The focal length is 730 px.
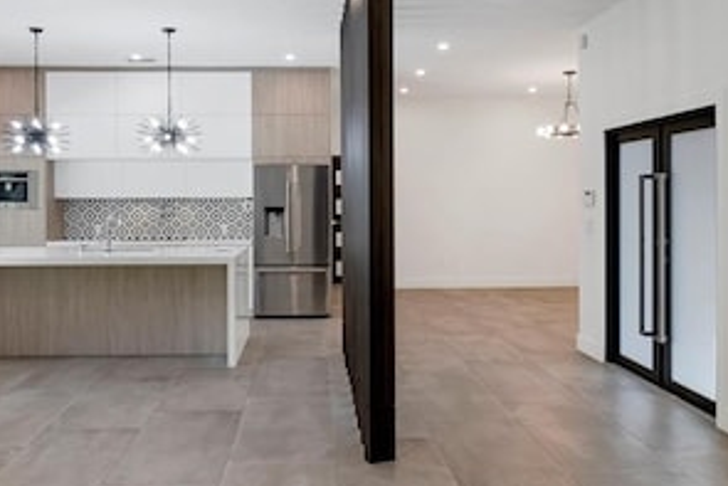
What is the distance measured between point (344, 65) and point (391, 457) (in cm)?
346

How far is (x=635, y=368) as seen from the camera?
6.17 m

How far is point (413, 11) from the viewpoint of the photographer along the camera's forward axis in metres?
6.20

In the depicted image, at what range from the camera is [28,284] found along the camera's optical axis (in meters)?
6.66

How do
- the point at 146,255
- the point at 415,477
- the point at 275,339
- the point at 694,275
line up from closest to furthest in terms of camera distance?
the point at 415,477 → the point at 694,275 → the point at 146,255 → the point at 275,339

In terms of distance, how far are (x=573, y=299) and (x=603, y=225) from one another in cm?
411

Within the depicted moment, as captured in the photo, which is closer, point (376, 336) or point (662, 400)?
point (376, 336)

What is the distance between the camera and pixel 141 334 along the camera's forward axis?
6.76 metres

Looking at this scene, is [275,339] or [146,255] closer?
[146,255]

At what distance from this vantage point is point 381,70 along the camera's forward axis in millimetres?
3920

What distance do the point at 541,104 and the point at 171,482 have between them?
955 centimetres

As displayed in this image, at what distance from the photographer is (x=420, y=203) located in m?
11.7

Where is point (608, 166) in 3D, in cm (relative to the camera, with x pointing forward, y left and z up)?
(651, -215, 69)

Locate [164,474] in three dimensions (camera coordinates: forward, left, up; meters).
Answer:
(3.85, 1.04, -1.19)

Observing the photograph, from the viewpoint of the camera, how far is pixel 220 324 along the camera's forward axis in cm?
680

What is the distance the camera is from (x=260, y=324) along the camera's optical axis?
28.3 ft

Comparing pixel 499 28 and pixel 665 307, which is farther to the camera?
pixel 499 28

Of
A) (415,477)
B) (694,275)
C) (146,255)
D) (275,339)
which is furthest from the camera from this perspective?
(275,339)

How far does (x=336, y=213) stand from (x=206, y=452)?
7046 millimetres

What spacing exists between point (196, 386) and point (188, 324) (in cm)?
115

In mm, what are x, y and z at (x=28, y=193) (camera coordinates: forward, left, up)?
(8596, 3993, 597)

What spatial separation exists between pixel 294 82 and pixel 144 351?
3.78m

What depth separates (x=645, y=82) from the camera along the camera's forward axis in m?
5.68
